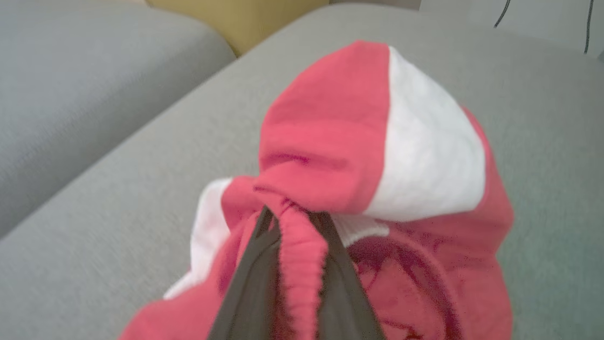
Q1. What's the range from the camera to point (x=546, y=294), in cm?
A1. About 17.3cm from the camera.

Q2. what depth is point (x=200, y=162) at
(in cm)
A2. It's roughly 25.4cm from the lens.

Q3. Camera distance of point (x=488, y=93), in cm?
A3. Approximately 30.7cm.

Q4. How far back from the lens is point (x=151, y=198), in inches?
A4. It's roughly 9.1in from the lens.

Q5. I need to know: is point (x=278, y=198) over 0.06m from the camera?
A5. yes

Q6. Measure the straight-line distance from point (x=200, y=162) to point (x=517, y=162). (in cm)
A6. Roughly 29.8cm.

